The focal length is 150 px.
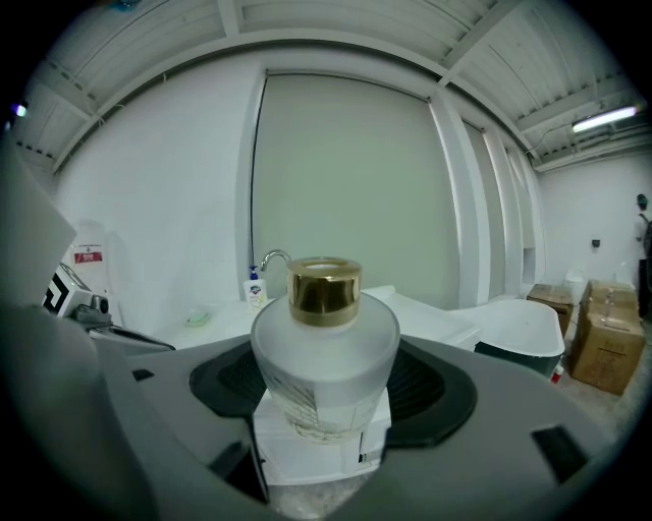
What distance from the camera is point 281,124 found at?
79.1 centimetres

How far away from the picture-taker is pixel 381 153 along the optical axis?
91.3 centimetres

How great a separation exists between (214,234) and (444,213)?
153.2cm

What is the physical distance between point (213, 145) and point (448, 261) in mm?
1744

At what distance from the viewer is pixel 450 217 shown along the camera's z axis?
1.045 m

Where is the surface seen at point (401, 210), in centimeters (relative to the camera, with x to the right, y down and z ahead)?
(49.2, -32.9, 94.4)

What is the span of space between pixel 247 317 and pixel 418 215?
118.4 centimetres

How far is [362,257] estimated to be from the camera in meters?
0.895

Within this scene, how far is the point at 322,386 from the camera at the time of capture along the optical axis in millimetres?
47

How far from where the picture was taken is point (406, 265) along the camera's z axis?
0.957 m

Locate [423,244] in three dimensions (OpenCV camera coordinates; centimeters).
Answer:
(67.1, -10.3, 98.3)

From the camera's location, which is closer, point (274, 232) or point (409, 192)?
point (274, 232)

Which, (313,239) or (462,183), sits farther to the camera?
(462,183)

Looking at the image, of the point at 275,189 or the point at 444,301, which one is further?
the point at 444,301

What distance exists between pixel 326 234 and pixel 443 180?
1.121 m

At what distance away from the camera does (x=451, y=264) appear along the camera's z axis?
1049 millimetres

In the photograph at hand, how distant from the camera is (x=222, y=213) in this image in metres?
0.619

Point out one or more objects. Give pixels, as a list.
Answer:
- bottle (323,345)
